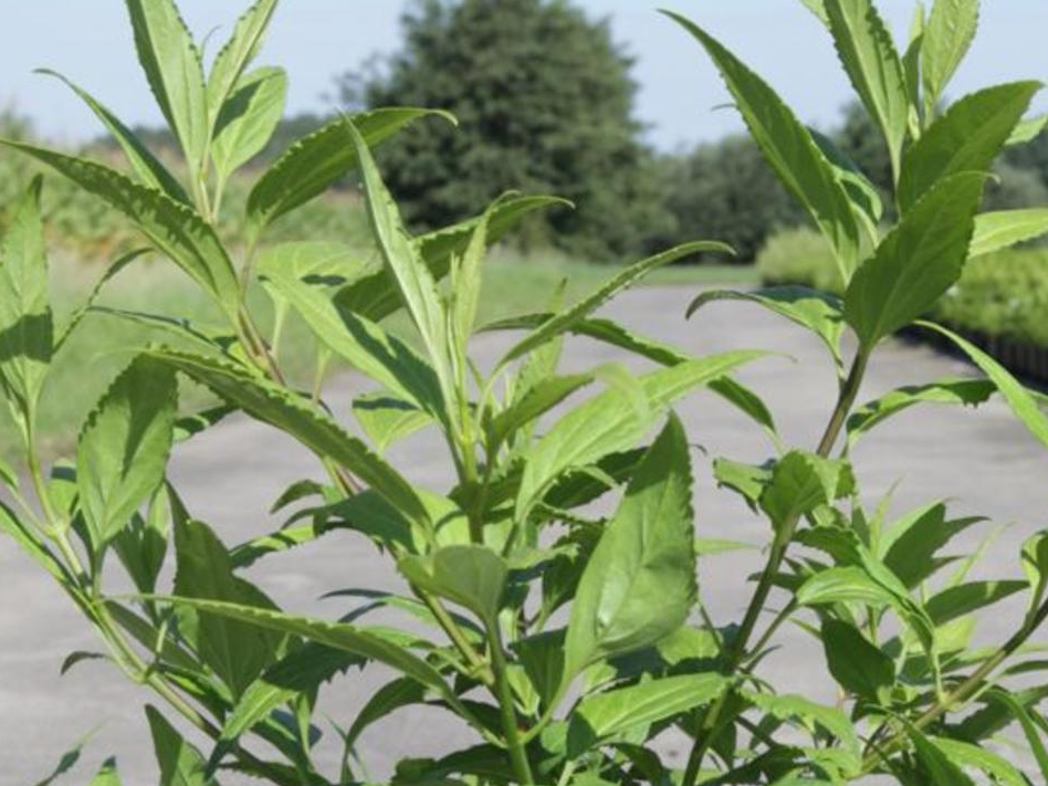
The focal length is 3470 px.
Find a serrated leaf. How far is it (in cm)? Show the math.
Position in the image: (787, 152)
Endpoints: (669, 10), (861, 253)
Span in pixels = sqrt((861 - 669)**2 + (253 - 10)**2) = 310 px
True span ~ 8.7 cm
Depth = focal length * true span / span in pixels = 3470 * 8.7 / 310 = 97.4 cm
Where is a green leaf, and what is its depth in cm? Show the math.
Position in the image: (336, 638)
Endpoints: (178, 601), (443, 678)
Span in pixels = sqrt((443 - 178)**2 + (678 - 601)**2) = 276 px
True span ~ 7.2 cm
Depth = focal length * true span / span in pixels = 3470 * 7.2 / 276 = 90.5 cm
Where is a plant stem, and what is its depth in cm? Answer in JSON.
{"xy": [769, 577], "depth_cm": 102.3}
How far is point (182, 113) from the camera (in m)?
0.99
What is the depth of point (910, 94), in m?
1.00
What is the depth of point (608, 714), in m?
0.96
